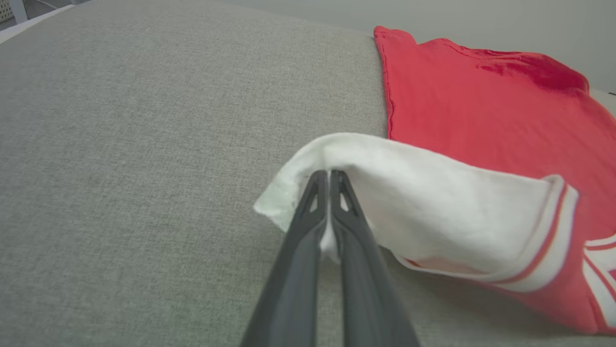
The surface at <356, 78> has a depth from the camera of 263 mm.
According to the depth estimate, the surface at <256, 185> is 170 mm from the camera.
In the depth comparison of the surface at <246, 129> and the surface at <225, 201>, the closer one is the surface at <225, 201>.
